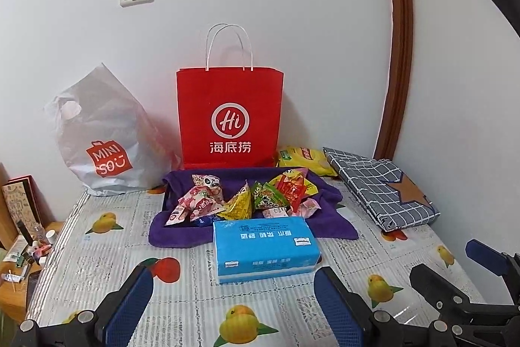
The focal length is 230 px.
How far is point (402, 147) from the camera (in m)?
0.62
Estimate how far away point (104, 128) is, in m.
0.39
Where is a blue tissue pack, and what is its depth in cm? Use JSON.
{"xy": [280, 246], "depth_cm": 32.4}
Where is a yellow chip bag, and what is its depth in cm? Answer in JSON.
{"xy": [313, 160], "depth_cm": 60.6}
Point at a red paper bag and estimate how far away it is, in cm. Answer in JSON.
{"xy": [230, 109], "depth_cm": 47.0}
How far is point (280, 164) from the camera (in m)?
0.58
